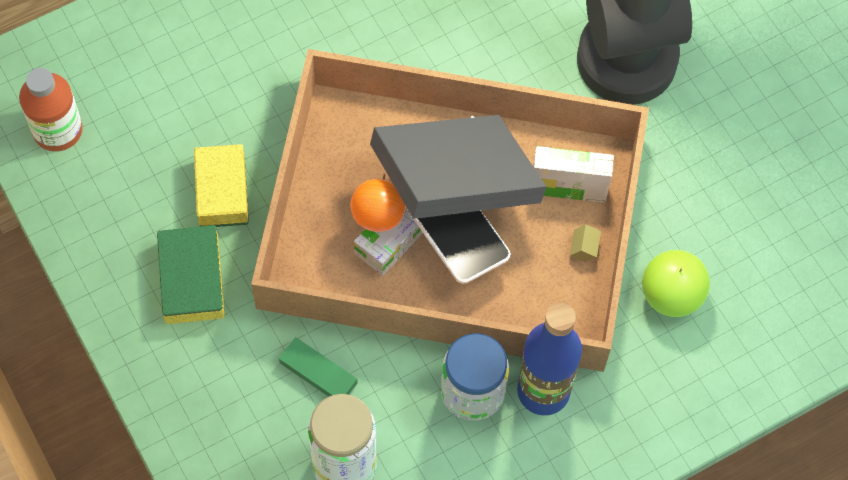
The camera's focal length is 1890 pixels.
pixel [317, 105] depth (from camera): 2.3 metres
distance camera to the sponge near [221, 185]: 2.2 metres
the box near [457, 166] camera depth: 2.1 metres
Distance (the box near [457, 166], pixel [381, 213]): 0.1 metres
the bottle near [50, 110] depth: 2.1 metres
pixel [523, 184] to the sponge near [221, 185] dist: 0.3 metres
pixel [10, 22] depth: 2.7 metres
